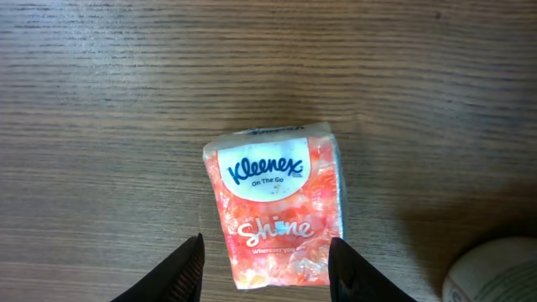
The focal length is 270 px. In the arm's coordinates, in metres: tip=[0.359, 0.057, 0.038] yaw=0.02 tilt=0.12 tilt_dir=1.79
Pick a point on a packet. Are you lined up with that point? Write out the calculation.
Packet: at (273, 166)
Spot straight below the gripper: (266, 220)
Error right in the picture ≈ 0.002 m
Error up in the picture ≈ 0.024 m
Picture right, in the arm's axes = (cos(yaw), sin(yaw)) = (cos(0.02), sin(0.02)) = (1.000, 0.020)
Picture up, in the arm's axes = (-sin(yaw), cos(yaw)) = (-0.020, 1.000)
Move = error right × picture right + error up × picture up = 0.002 × (1.000, 0.020) + 0.024 × (-0.020, 1.000) = (0.002, 0.024) m
Target = tip + move = (0.359, 0.057) + (0.002, 0.024) = (0.361, 0.081) m
Distance to move = √(0.002² + 0.024²) = 0.024 m
Lined up (within 0.02 m)? 0.024 ≥ 0.02, so no
